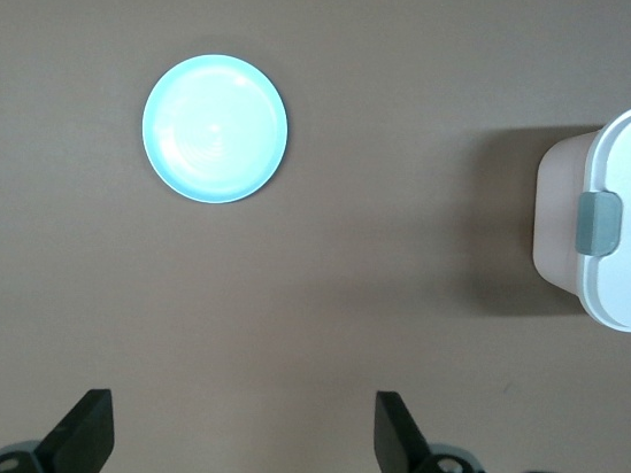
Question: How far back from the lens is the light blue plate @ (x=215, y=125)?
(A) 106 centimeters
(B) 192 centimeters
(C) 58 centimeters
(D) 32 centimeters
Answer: C

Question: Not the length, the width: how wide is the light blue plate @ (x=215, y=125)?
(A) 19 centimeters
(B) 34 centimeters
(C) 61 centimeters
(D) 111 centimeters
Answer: A

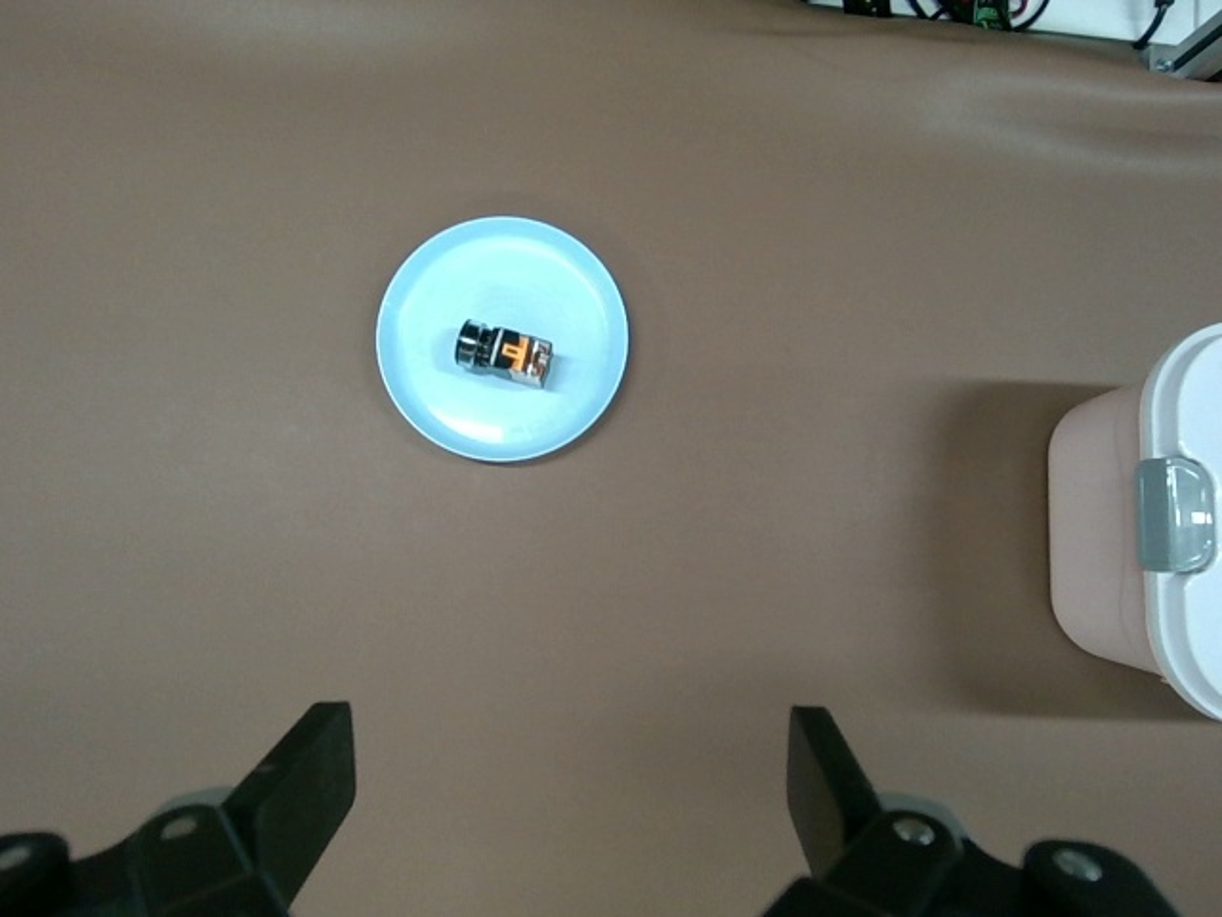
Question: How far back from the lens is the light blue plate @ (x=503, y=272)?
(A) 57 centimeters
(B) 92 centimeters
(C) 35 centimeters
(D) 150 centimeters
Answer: A

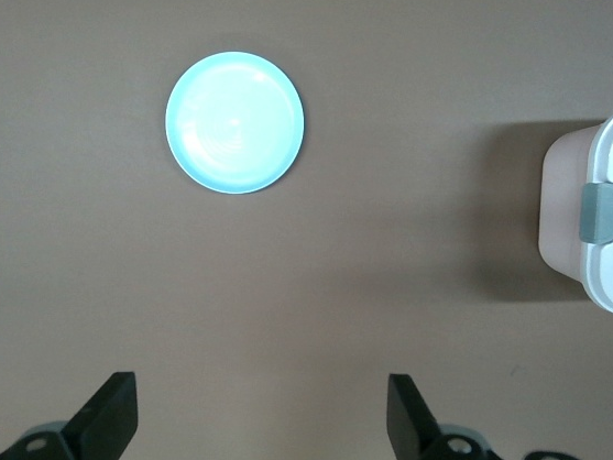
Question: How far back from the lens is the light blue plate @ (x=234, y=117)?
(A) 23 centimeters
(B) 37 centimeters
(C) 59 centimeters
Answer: C

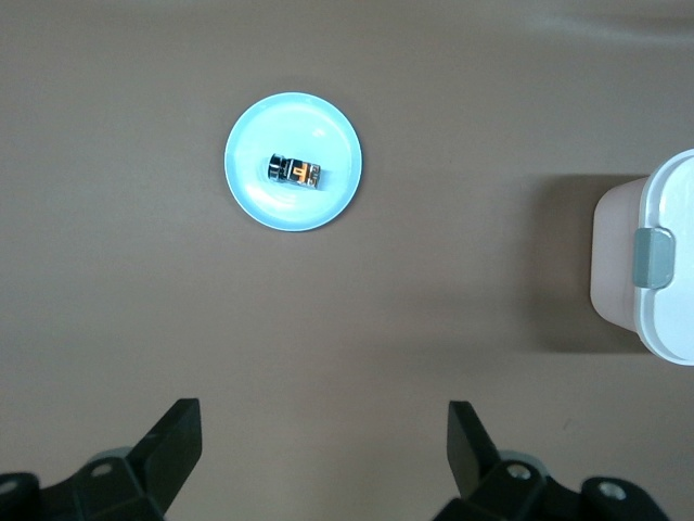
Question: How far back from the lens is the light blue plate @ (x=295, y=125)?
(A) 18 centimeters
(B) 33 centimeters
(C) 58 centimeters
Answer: C

